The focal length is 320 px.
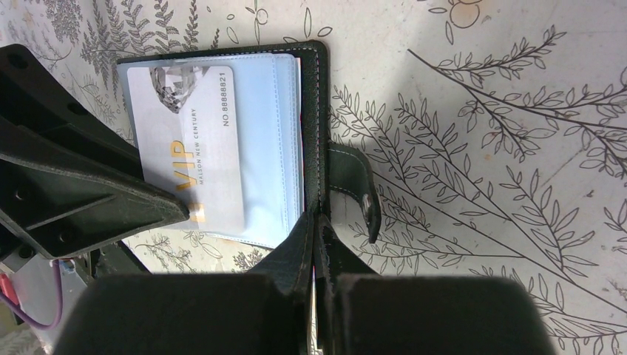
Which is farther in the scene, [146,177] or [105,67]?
[105,67]

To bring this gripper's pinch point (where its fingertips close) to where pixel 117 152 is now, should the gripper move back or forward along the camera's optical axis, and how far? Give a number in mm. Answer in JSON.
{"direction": "forward", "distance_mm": 19}

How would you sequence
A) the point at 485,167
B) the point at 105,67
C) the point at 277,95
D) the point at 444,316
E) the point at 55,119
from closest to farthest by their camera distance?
1. the point at 444,316
2. the point at 485,167
3. the point at 277,95
4. the point at 55,119
5. the point at 105,67

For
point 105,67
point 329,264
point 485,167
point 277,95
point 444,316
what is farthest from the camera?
point 105,67

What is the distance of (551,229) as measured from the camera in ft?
0.337

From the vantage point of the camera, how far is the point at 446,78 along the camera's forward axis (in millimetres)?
108

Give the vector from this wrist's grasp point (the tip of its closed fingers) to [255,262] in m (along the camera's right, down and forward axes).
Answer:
(-0.036, 0.031, 0.044)

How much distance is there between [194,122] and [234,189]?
38mm

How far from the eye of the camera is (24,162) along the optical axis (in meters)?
0.141

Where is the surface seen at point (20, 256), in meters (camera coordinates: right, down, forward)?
(-0.156, 0.039, 0.166)

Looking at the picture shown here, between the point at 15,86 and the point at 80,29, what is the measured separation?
10.4 cm

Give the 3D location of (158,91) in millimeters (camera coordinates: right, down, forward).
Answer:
(-75, -43, 152)

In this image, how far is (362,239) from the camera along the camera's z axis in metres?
0.145

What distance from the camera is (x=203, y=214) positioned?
0.560 feet

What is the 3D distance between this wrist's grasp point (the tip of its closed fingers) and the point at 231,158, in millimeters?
50

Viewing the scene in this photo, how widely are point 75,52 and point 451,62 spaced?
281 mm

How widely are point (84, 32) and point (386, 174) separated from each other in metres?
0.246

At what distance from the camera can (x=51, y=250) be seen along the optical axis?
16.7cm

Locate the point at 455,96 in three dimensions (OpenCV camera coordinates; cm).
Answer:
(4.7, -2.9, 10.8)

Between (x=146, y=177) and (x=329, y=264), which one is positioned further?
(x=146, y=177)

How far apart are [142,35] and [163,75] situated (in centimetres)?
7.0

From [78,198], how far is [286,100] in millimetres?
119

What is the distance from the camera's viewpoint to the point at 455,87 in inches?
4.22

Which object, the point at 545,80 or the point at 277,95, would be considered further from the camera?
the point at 277,95

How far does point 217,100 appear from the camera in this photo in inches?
5.75

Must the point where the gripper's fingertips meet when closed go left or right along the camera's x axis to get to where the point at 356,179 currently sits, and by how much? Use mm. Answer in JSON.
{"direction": "right", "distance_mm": 18}

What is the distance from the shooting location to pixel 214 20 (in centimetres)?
15.8
